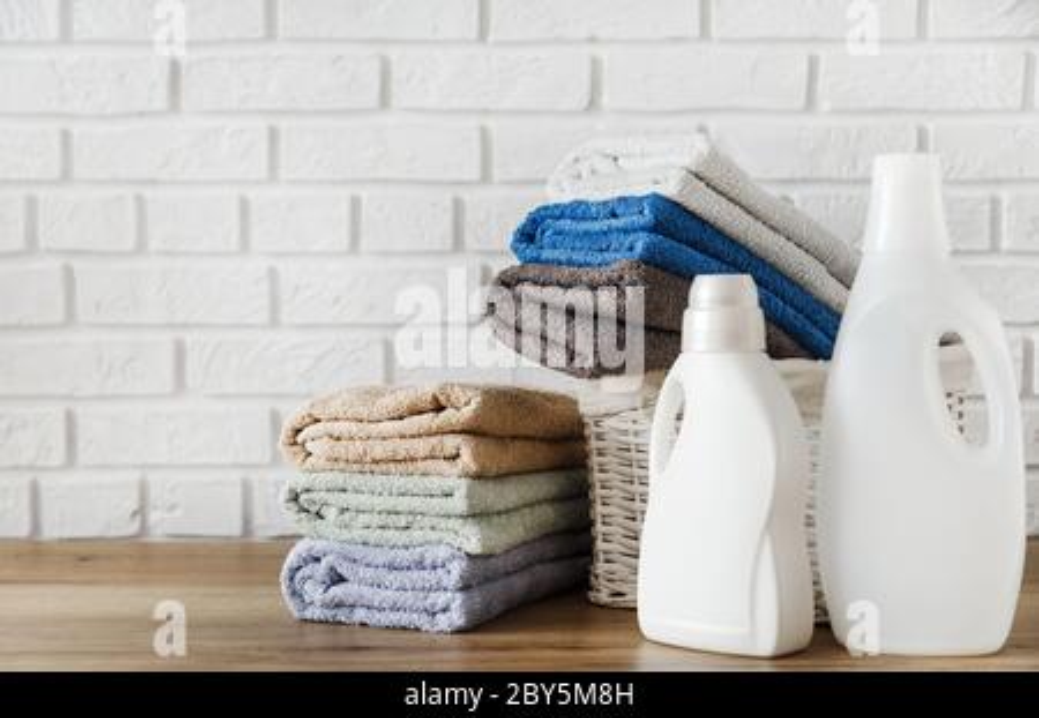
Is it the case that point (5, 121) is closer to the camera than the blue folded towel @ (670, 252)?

no

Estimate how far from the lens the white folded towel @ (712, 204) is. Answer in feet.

5.5 feet

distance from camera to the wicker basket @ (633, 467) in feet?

5.6 feet

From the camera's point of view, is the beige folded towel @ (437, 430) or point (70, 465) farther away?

point (70, 465)

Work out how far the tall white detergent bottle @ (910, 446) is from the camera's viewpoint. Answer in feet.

5.0 feet

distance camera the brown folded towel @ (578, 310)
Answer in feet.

5.6 feet

